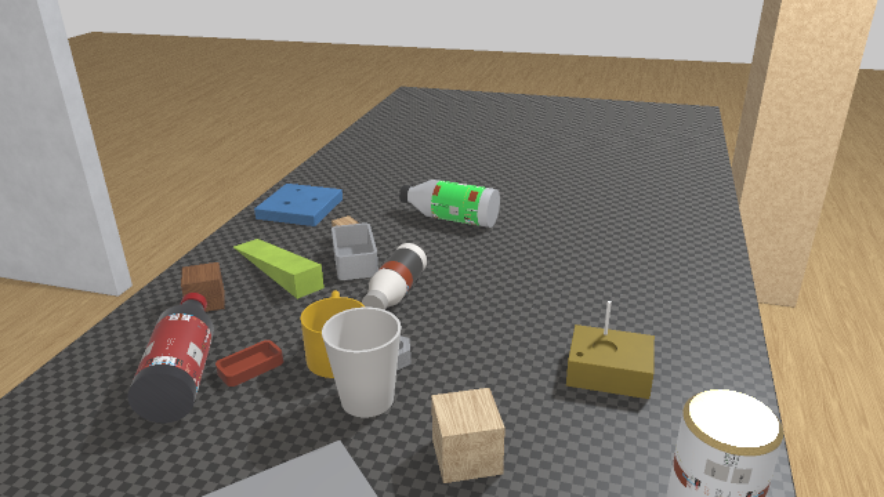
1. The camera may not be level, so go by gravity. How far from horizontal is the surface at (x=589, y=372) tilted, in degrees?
89
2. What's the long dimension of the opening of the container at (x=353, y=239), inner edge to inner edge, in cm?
9.0
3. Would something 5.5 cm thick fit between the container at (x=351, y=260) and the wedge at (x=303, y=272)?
No.
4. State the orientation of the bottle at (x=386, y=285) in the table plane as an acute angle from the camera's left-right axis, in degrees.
70
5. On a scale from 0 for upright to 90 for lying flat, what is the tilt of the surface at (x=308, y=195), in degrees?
90
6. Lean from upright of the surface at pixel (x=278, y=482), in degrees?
90
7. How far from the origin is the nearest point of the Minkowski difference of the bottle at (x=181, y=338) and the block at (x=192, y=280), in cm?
2.4
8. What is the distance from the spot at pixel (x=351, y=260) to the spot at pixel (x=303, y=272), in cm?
7.1
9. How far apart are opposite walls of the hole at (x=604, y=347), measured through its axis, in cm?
2.6
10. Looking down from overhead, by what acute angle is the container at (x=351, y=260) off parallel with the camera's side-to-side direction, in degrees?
78
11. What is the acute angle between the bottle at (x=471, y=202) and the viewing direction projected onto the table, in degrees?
66
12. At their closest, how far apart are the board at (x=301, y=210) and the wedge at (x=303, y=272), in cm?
6.2
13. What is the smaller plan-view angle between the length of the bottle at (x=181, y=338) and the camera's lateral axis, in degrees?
83
